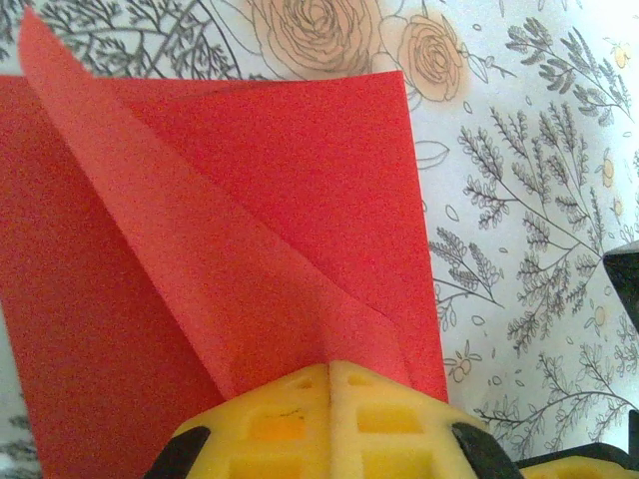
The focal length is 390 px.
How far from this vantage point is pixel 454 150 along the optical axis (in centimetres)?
12.5

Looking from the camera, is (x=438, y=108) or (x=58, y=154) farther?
(x=438, y=108)

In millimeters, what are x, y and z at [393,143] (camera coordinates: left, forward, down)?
(-20, 109, -27)

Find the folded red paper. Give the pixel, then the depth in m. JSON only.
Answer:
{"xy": [301, 200], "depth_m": 0.094}

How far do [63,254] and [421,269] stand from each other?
88 millimetres

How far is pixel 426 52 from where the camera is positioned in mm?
120

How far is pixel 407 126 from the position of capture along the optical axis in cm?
11.3

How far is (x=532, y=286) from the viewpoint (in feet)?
0.480

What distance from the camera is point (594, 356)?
0.170 m

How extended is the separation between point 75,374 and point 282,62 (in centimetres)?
7.9

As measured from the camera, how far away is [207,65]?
0.083 meters

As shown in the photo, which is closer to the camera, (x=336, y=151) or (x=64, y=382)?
(x=64, y=382)

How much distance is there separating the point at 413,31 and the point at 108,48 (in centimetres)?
8.5

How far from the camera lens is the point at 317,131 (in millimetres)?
96

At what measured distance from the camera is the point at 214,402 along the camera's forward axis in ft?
0.269

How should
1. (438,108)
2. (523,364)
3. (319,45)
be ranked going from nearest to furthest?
(319,45) → (438,108) → (523,364)

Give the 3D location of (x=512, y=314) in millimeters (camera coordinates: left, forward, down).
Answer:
(-68, 139, 27)

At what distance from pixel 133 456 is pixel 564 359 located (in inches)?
6.25
